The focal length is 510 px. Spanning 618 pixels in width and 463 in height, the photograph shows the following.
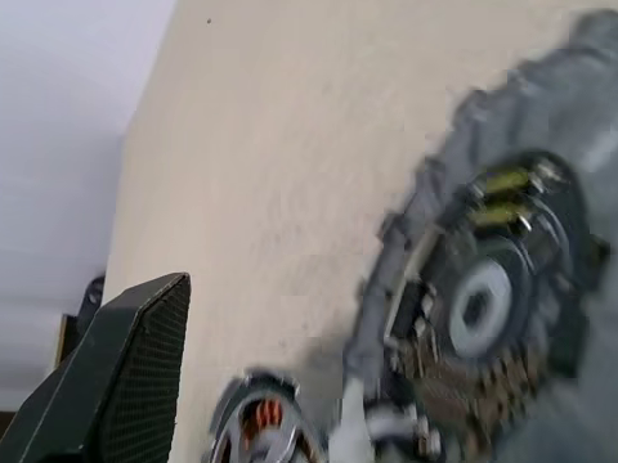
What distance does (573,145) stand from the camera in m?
0.10

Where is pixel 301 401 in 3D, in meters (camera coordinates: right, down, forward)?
(-0.003, 0.067, 0.198)

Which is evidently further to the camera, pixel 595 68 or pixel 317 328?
pixel 317 328

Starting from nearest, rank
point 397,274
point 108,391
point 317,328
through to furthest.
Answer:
point 108,391 < point 397,274 < point 317,328

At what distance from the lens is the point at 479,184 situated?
0.12 m

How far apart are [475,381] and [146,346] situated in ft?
0.21

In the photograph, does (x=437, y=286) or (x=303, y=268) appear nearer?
(x=437, y=286)

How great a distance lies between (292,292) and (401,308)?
0.11 m

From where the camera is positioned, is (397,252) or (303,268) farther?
(303,268)

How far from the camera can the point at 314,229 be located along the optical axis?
230 mm

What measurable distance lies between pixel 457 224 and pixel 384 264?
0.03 meters

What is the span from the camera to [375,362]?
13.3 centimetres

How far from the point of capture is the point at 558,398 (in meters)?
0.09

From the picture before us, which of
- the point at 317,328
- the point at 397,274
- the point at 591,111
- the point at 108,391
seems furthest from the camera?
the point at 317,328

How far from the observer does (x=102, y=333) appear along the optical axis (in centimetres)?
7.2

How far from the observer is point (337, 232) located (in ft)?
0.70

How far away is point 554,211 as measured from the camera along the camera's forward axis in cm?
10.1

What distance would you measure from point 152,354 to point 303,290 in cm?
15.2

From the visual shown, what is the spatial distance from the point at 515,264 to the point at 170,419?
7.3 cm

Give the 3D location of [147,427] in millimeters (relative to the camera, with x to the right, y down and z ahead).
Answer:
(-24, 29, 74)

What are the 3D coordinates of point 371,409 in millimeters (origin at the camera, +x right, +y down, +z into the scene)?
(15, 44, 126)

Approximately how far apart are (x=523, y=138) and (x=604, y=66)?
0.064 feet

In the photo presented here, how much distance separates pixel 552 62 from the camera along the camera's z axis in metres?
0.11
